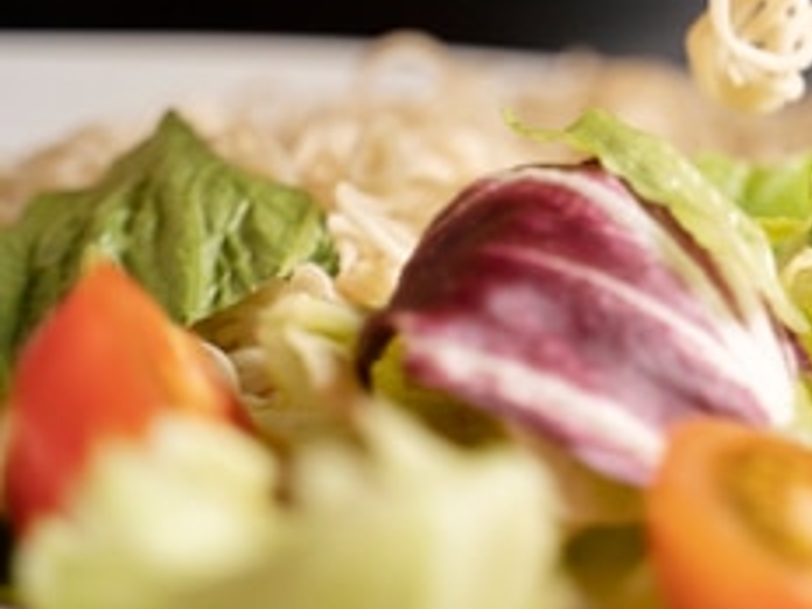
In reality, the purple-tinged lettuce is 4.7 centimeters wide.
